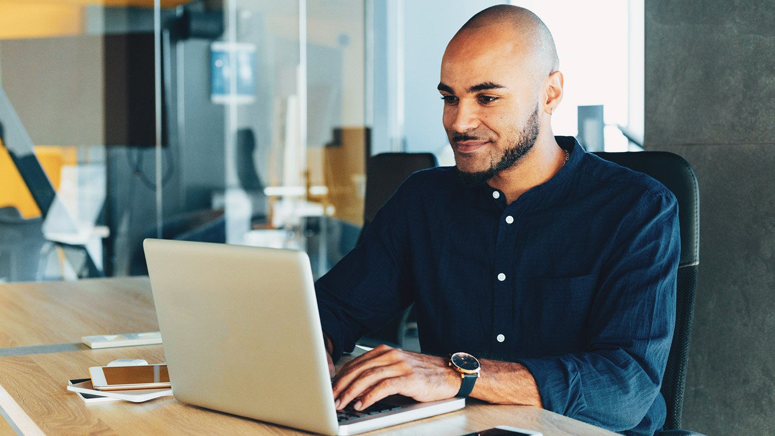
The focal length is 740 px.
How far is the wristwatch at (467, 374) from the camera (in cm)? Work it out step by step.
Opposite edges: (458, 352), (466, 397)
Physical size across the view ≈ 6.4 cm
Size in pixels = √((466 − 458)² + (397 − 352)²) = 46 px
Depth = focal length × physical size / size in pixels = 740 × 6.4 / 46 = 103.0 cm
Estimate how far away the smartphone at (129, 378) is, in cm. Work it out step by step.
Opposite edges: (91, 379), (168, 375)
Physical size across the view ≈ 12.3 cm
Size in pixels = √((168 − 91)² + (379 − 375)²) = 77 px
Depth = focal length × physical size / size in pixels = 740 × 12.3 / 77 = 118.2 cm
